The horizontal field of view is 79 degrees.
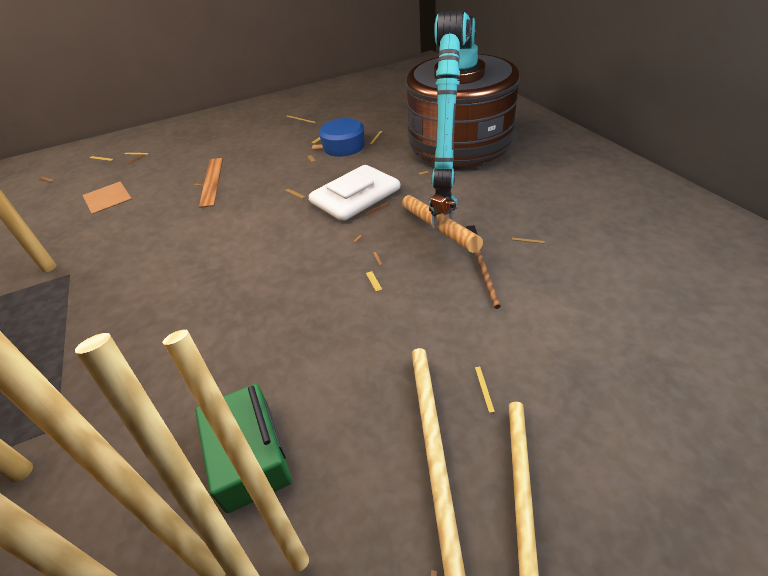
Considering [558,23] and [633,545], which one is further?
[558,23]

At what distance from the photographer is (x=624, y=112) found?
251.1 cm

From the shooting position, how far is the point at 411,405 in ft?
4.965

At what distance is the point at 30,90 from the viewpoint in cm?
303.5

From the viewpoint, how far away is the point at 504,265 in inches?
77.48

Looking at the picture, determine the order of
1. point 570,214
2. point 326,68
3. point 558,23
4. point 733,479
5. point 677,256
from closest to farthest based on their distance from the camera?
1. point 733,479
2. point 677,256
3. point 570,214
4. point 558,23
5. point 326,68

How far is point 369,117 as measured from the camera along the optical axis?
318.0 cm

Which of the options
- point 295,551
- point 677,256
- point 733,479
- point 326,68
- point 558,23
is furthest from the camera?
point 326,68

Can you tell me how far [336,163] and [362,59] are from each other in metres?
1.574

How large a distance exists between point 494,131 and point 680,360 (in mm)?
1423

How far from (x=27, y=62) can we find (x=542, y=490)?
374.4 centimetres

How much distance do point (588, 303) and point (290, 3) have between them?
119.05 inches

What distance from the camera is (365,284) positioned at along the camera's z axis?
6.416 ft

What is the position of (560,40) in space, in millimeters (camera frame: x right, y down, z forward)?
(1043, -1463, 2742)

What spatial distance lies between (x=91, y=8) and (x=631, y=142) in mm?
3356

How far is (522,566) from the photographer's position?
43.25 inches

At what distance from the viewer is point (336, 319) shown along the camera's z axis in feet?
5.979

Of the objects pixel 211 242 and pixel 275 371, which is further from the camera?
pixel 211 242

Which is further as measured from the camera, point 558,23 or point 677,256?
point 558,23

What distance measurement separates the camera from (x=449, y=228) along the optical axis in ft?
6.292

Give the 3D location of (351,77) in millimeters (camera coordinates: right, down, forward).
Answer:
(-265, -1715, 3779)

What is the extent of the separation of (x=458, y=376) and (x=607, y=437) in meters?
0.479

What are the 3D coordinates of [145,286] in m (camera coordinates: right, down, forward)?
(-1.064, -0.007, 2.070)
